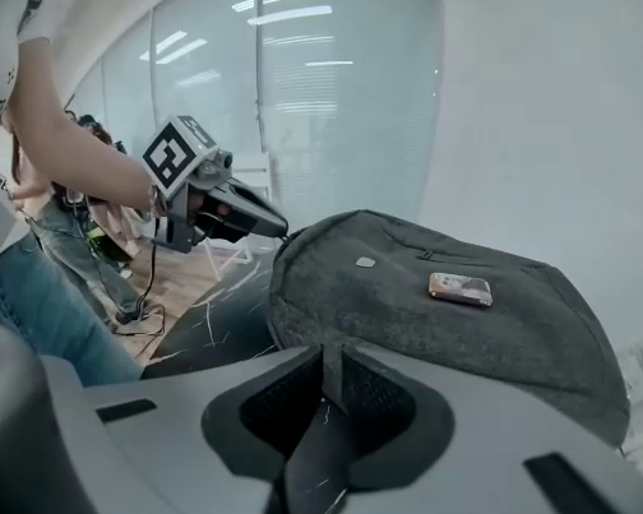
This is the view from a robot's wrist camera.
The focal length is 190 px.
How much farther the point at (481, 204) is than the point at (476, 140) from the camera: 5.4 inches.
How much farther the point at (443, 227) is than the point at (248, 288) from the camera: 28.7 inches.
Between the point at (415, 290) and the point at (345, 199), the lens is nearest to the point at (415, 290).
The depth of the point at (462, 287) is 7.1 inches.
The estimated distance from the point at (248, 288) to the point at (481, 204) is 48.1 inches.
